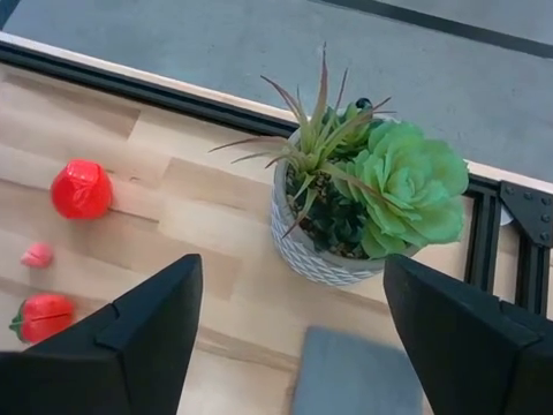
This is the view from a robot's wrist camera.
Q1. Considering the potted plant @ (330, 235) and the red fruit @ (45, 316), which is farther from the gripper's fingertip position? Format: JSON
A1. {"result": "red fruit"}

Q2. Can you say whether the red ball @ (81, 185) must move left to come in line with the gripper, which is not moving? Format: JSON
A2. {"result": false}

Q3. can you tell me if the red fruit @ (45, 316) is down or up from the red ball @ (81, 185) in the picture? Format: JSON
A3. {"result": "down"}

